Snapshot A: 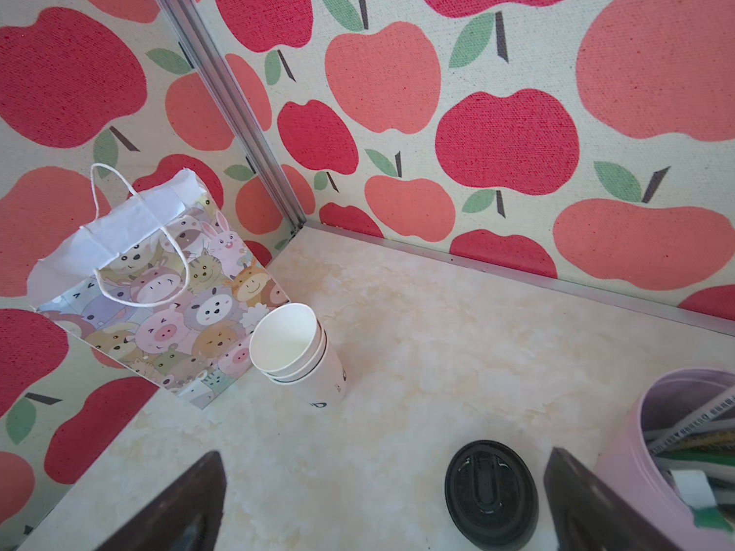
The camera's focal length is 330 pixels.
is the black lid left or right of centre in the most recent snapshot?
right
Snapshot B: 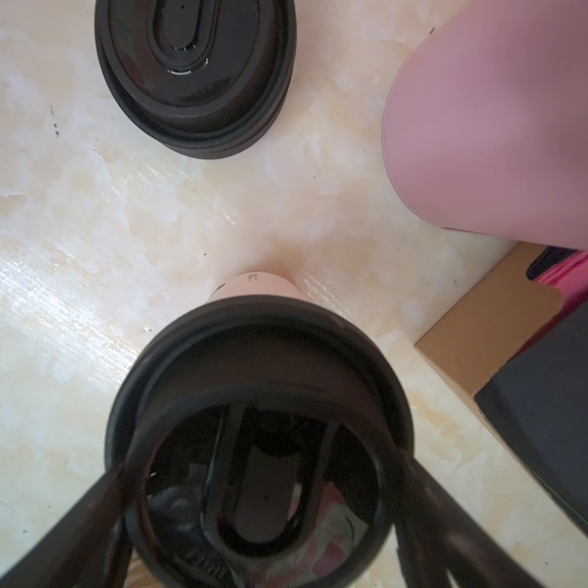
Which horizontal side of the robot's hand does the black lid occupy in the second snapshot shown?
left
